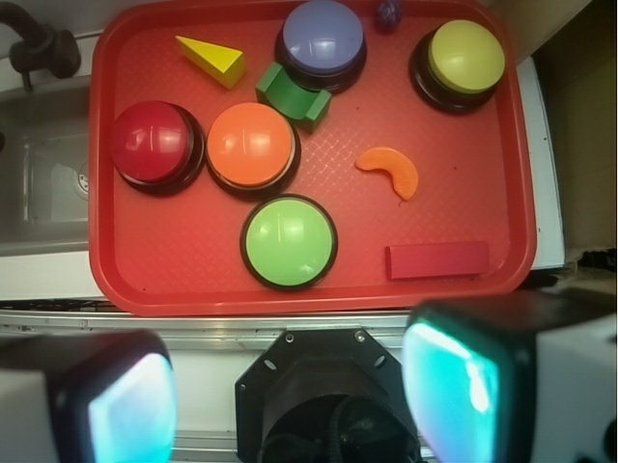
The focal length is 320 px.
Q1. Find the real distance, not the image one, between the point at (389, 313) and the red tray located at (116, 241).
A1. around 26.7 cm

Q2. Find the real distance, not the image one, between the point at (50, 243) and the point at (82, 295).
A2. around 6.5 cm

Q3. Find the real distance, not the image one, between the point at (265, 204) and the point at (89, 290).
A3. around 19.6 cm

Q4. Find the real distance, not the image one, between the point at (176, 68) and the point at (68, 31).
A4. around 12.5 cm

